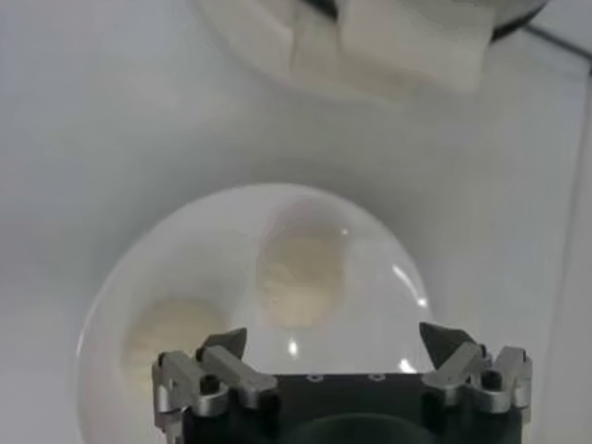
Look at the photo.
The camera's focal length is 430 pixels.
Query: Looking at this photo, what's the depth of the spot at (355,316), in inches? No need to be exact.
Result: Its depth is about 16in.
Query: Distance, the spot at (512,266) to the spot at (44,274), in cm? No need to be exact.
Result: Just about 46cm.
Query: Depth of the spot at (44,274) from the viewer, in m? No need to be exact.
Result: It's roughly 0.34m from the lens.
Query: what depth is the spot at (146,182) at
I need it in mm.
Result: 363mm or so.
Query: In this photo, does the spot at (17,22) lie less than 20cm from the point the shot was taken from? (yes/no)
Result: no
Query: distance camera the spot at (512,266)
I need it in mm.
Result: Estimated at 476mm.
